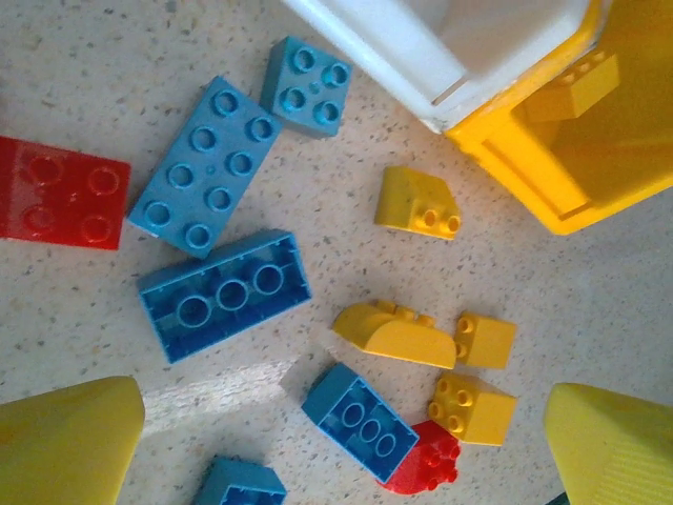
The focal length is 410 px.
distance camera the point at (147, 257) That's 0.166 m.
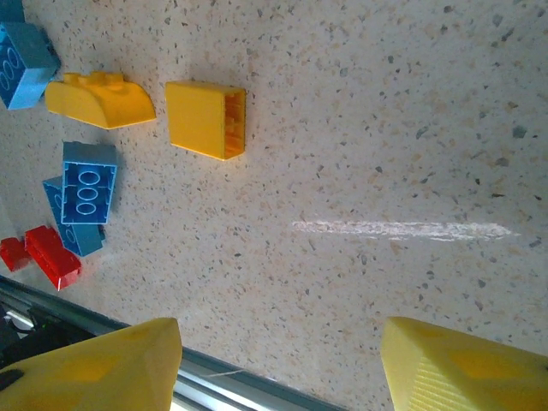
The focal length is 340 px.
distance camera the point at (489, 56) That's 0.101 m.
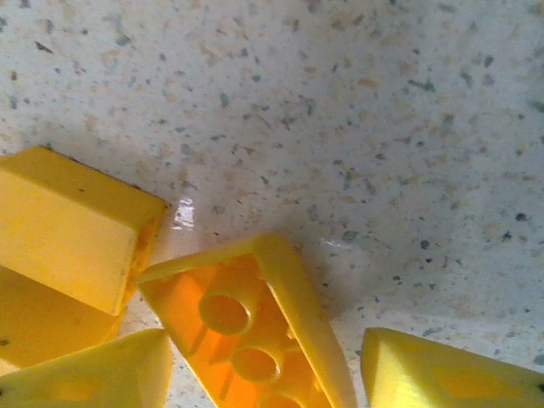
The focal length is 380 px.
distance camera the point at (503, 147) That's 0.080 m.
